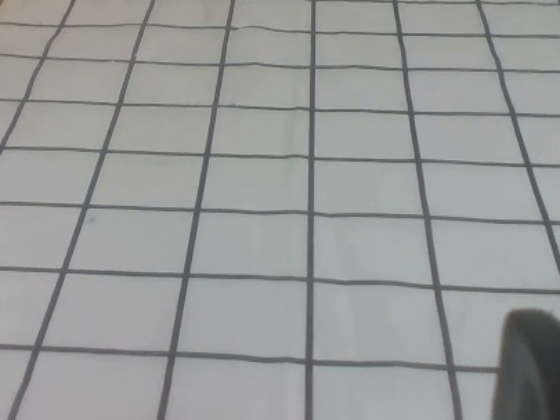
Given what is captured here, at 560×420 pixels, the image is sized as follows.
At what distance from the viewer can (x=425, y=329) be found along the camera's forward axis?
0.983 ft

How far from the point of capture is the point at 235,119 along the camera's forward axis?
1.302 feet

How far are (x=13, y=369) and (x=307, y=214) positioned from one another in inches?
5.17

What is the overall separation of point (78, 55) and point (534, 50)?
0.790 feet

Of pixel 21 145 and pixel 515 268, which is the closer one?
pixel 515 268

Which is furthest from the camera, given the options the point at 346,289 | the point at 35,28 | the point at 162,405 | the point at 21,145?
the point at 35,28

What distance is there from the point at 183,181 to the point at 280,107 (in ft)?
0.24

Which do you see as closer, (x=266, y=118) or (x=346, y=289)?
(x=346, y=289)

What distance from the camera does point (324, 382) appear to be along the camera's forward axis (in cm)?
28.1

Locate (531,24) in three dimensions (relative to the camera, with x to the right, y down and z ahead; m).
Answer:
(0.138, -0.103, 0.471)

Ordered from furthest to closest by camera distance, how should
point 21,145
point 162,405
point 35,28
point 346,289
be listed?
point 35,28
point 21,145
point 346,289
point 162,405

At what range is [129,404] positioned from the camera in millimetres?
272

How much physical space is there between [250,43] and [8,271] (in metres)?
0.20

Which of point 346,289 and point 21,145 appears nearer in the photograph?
point 346,289

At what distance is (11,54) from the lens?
440 mm

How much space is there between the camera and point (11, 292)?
1.013 feet

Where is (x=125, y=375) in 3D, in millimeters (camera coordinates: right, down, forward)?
(-52, 56, 281)

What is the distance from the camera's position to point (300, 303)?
30.7cm

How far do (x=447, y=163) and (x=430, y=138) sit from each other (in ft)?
0.06

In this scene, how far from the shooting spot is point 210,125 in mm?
394

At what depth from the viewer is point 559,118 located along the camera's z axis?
402 millimetres

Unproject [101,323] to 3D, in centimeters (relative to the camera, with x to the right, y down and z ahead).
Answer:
(-6.4, 4.1, 29.8)

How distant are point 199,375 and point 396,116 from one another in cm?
17.6
